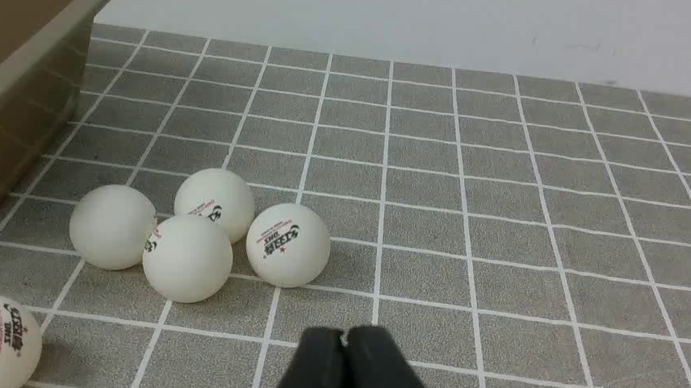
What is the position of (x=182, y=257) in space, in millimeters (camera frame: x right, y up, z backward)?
(-72, -28, -324)

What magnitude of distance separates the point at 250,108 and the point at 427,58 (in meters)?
0.161

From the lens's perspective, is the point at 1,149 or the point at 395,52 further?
the point at 395,52

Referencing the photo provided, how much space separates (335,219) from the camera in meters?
0.412

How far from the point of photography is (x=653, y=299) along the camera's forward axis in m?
0.384

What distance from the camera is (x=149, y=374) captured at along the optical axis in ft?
1.021

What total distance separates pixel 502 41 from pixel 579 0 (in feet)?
0.201

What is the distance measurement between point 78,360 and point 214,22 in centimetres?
33.7

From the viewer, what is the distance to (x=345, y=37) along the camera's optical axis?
0.578 meters

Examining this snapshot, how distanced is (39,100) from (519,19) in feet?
1.154

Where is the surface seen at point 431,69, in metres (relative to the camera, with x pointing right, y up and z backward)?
(0.068, 0.098, -0.579)

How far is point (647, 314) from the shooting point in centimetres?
37.4

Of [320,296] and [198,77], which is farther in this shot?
[198,77]

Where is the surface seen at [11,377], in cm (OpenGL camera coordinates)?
(-12.6, -7.0, -27.5)

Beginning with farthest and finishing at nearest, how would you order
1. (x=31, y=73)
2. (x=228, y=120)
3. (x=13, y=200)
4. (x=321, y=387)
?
1. (x=228, y=120)
2. (x=13, y=200)
3. (x=31, y=73)
4. (x=321, y=387)

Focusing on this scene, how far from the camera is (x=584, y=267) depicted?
400 mm

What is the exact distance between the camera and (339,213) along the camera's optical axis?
1.365 ft

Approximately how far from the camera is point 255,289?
1.179ft

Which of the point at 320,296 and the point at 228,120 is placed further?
the point at 228,120

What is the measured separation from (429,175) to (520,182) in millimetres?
58

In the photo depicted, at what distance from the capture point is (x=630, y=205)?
1.486 ft

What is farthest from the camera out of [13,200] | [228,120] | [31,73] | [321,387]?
[228,120]

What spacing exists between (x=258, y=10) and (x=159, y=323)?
0.310 m
